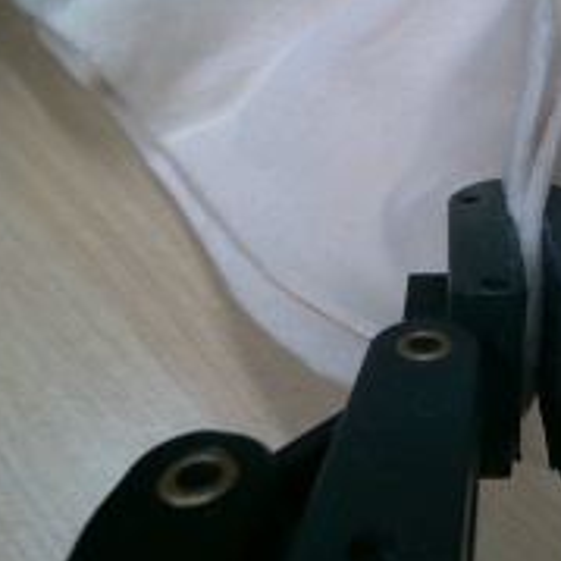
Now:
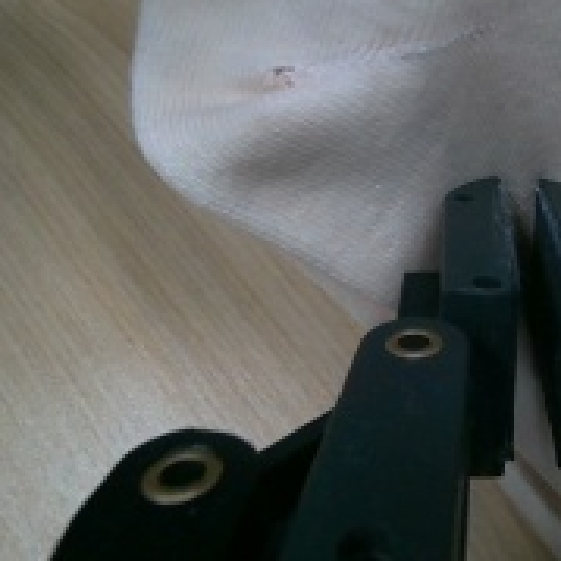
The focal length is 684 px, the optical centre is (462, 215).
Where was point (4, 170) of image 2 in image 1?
out of view
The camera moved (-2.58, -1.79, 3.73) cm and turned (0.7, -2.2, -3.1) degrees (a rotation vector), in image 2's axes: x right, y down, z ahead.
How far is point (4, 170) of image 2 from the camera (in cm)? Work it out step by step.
Match in image 1: out of view, so can't triangulate
Estimated depth: about 13.9 cm
